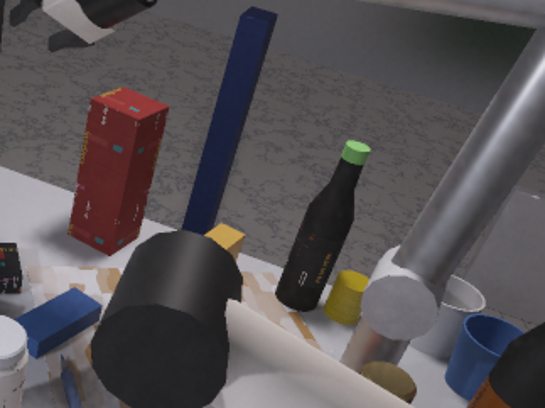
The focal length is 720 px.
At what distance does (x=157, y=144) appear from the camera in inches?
38.06

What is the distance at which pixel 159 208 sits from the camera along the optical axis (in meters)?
2.815

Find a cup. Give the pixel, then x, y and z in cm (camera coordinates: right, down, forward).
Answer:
(476, 358), at (23.9, 18.6, 90.5)

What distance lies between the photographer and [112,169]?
3.034 feet

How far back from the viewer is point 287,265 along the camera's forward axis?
0.988 m

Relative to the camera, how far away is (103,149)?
36.21 inches

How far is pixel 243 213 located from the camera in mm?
2984

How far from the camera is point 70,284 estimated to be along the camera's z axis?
888 mm

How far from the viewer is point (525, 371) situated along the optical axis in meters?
0.673
